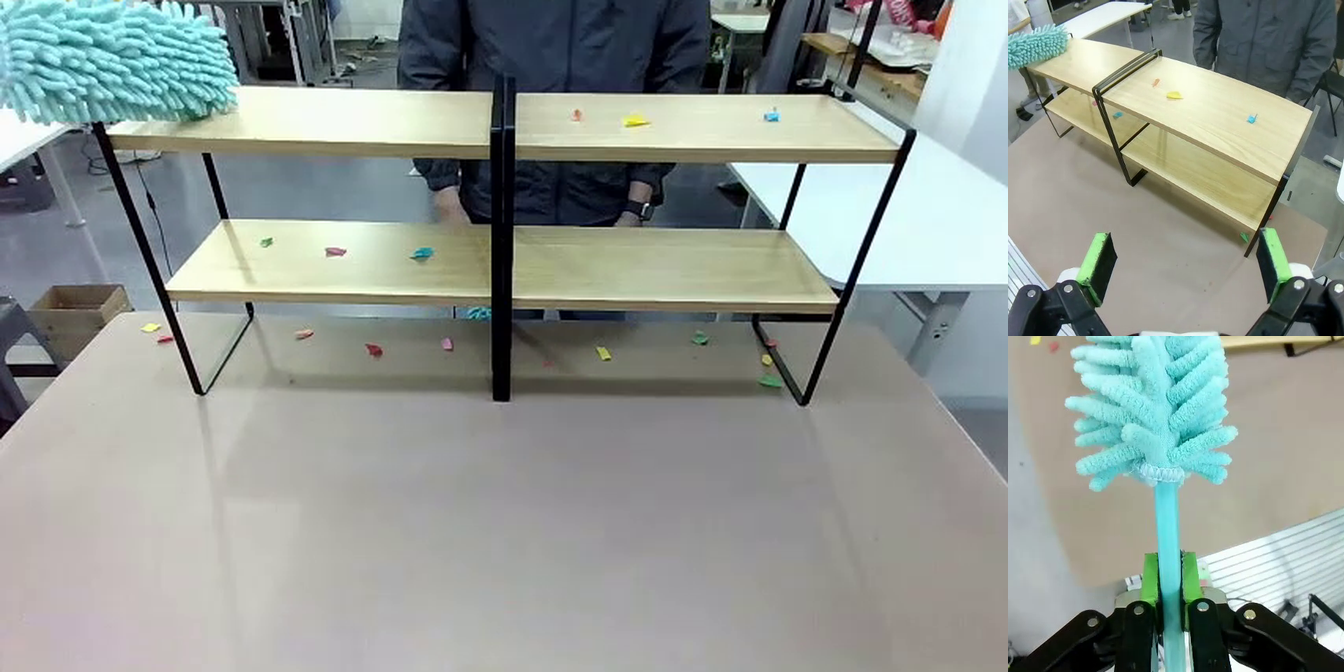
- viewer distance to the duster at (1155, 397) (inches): 3.9
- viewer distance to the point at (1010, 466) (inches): 53.0
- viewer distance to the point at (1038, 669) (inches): 3.0
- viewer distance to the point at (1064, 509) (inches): 22.4
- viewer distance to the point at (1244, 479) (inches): 24.3
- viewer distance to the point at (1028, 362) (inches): 18.8
